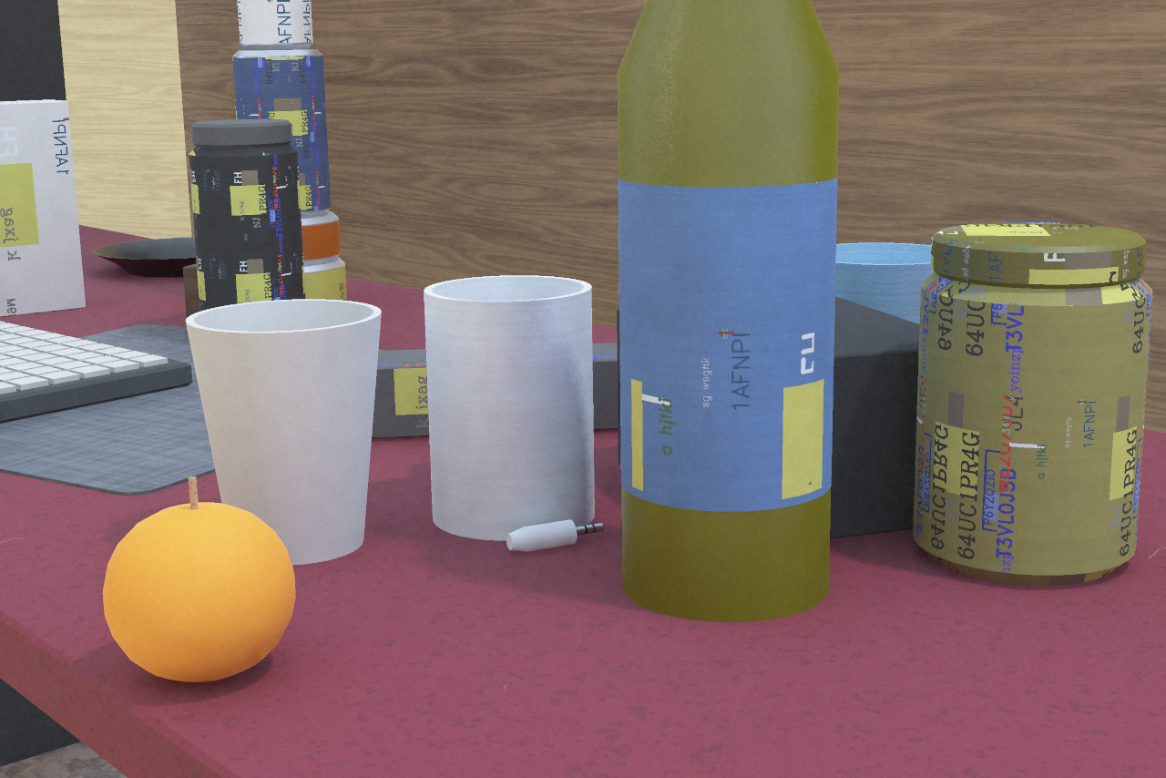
> How long would a straight line from the plug seen at (548, 535) to the mug seen at (509, 403) be?
[a] 3.3 centimetres
[b] 5.4 centimetres
[c] 8.9 centimetres
b
> How long would a straight line from the spot at (867, 35) to the spot at (785, 108) be?
[a] 61.7 centimetres
[b] 131.4 centimetres
[c] 42.3 centimetres
[d] 90.0 centimetres
a
> How long would a straight line from the spot at (510, 494) to the jar seen at (1031, 401) be?
[a] 38.8 centimetres
[b] 20.6 centimetres
[c] 10.9 centimetres
[d] 73.1 centimetres
b
> How long would a straight line from the spot at (235, 471) to the spot at (843, 424) be?
[a] 41.7 centimetres
[b] 23.7 centimetres
b
